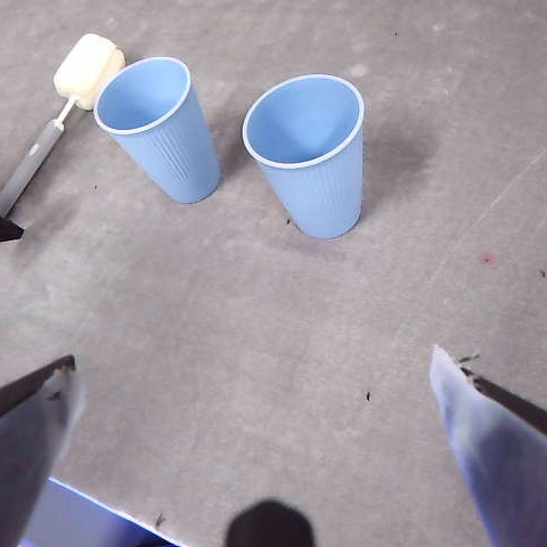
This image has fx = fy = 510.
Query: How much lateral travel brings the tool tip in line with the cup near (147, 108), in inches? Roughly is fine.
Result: 4 in to the left
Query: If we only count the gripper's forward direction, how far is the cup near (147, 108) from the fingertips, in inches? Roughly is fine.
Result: 14 in
